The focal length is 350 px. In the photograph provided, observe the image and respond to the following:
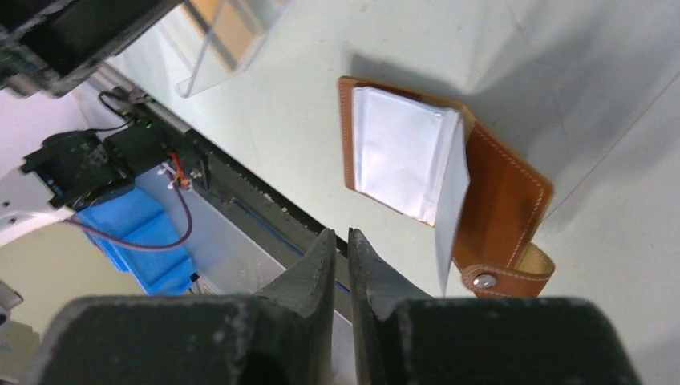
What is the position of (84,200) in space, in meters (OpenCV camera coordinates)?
(-0.304, 0.008, 0.402)

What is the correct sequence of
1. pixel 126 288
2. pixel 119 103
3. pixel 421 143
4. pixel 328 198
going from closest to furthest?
pixel 421 143, pixel 328 198, pixel 119 103, pixel 126 288

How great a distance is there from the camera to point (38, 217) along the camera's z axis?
37.4cm

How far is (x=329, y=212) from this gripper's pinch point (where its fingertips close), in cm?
19.6

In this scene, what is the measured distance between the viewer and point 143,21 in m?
0.162

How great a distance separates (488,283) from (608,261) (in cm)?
8.5

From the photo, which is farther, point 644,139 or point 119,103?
point 119,103

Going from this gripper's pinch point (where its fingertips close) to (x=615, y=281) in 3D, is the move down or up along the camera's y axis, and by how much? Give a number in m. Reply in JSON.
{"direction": "down", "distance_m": 0.035}

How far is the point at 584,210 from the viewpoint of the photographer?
0.189m

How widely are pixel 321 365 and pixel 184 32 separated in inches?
13.92

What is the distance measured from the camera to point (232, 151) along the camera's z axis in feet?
1.309

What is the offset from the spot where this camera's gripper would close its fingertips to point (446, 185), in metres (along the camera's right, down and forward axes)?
(0.065, -0.022, 0.066)

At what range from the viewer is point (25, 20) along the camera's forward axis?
145 mm

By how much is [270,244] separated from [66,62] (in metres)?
0.333

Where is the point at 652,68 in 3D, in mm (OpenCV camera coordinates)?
(127, -52, 140)

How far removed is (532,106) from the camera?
0.176 meters

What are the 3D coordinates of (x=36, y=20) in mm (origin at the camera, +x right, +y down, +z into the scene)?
(-131, -74, 146)

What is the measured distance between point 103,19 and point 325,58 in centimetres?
13.1

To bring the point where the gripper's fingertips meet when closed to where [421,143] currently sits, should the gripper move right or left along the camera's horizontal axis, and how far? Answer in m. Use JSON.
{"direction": "right", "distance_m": 0.051}

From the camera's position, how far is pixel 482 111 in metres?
0.194

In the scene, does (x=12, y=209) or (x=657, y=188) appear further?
(x=12, y=209)

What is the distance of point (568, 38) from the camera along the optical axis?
0.151 metres

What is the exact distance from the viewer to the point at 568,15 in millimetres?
147

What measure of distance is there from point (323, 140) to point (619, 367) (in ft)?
0.884

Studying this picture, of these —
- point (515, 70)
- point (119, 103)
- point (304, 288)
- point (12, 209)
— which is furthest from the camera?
point (119, 103)

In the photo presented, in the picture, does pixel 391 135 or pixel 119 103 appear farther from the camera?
pixel 119 103
